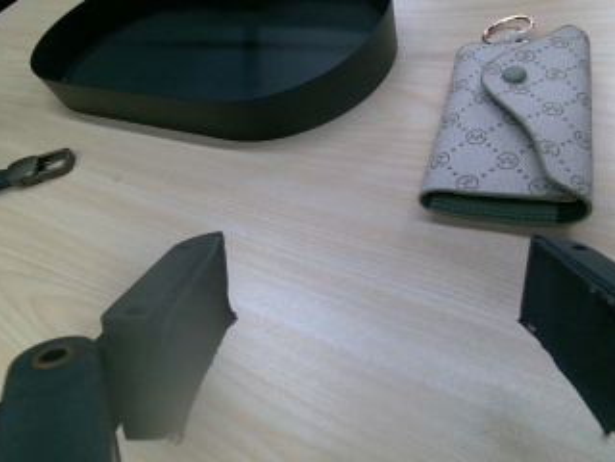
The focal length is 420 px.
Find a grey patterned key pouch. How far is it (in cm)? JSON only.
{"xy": [510, 172], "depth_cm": 16.5}
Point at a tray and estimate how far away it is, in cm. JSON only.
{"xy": [235, 70], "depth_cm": 29.2}
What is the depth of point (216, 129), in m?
0.25
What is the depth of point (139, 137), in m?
0.27
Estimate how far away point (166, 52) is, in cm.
33.2
